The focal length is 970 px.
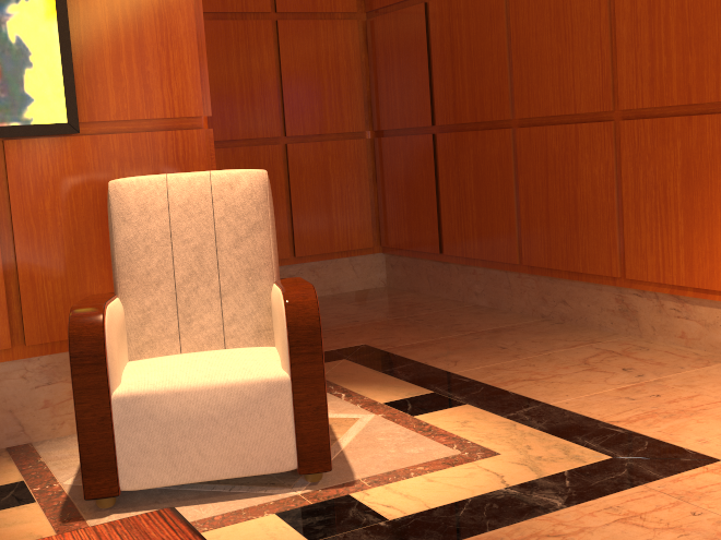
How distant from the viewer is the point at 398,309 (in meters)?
5.89

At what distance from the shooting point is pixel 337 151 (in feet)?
21.3

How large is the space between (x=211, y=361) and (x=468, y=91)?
307 cm

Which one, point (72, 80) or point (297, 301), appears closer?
point (297, 301)

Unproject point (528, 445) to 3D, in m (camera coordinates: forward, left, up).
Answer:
(3.19, -0.55, -0.58)

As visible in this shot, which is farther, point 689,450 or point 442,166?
point 442,166

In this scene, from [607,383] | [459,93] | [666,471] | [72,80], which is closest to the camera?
[666,471]

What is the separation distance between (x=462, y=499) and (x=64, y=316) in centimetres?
169

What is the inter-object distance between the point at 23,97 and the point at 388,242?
3.52 m

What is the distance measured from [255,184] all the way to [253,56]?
3.09 m

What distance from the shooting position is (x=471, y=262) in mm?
5798

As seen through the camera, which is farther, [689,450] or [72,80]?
[72,80]

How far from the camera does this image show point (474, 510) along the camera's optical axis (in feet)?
8.82

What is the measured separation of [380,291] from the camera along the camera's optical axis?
6.60 m

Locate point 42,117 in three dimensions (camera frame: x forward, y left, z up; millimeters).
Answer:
(3453, 1136, 546)

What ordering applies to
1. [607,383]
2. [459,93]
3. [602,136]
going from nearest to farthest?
[607,383] < [602,136] < [459,93]

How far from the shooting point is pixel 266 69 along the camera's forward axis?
6216mm

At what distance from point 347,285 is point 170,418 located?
387 centimetres

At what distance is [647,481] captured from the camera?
2.80 m

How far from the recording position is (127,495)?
2999 mm

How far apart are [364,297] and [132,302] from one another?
10.8 feet

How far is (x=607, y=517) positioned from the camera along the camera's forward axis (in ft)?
8.43

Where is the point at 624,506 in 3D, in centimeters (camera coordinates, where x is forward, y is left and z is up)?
(264, -72, -64)
